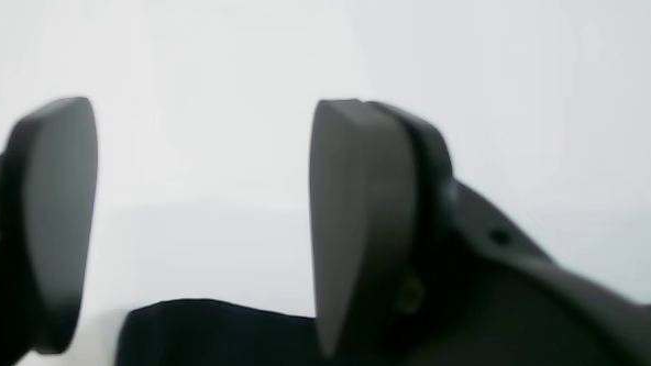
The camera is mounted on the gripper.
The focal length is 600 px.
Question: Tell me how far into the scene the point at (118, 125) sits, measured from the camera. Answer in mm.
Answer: 265

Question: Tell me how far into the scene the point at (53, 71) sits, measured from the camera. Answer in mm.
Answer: 279

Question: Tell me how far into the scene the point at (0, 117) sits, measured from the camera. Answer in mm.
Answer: 278

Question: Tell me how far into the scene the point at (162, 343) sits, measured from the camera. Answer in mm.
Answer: 235

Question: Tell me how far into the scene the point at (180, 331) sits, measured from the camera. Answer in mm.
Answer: 236

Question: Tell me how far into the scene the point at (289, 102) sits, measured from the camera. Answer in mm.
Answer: 255

